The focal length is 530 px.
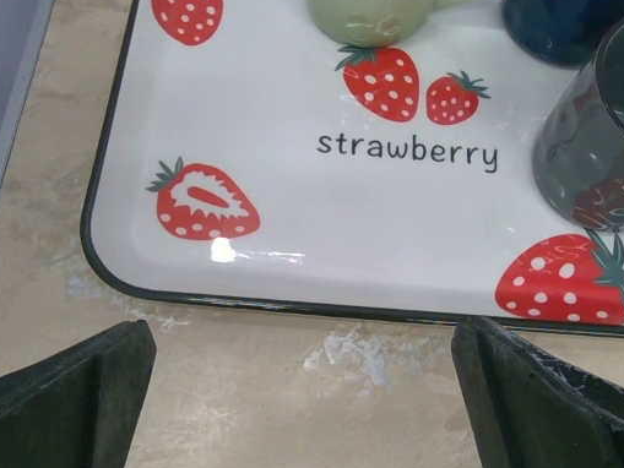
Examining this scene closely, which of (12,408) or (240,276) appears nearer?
(12,408)

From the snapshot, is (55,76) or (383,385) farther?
(55,76)

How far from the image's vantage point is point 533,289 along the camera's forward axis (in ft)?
0.936

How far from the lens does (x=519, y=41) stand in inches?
13.02

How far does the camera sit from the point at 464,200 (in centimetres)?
30.3

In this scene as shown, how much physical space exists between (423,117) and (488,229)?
0.080 meters

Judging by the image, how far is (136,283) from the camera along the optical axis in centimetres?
28.3

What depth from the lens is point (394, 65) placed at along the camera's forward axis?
1.088 feet

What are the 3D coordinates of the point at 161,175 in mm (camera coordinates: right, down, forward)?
(-87, -34, 309)

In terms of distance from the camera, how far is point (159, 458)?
0.265 meters

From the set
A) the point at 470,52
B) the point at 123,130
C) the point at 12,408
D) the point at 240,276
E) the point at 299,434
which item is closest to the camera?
the point at 12,408

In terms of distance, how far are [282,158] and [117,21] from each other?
14.9cm

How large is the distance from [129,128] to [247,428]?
18.4cm

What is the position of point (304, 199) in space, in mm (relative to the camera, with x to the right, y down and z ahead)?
(-4, -20, 304)

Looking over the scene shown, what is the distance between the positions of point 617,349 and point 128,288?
0.263m

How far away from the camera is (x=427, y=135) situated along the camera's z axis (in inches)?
12.46

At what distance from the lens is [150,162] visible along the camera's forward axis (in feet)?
1.021

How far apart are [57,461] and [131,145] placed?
240 millimetres

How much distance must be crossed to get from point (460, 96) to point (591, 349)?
0.547ft

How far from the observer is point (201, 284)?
287mm

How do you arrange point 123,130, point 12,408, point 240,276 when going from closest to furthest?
point 12,408
point 240,276
point 123,130

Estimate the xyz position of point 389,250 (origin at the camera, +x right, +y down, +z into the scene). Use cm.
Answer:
(4.3, 0.9, 29.4)

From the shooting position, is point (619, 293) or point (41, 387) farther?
point (619, 293)
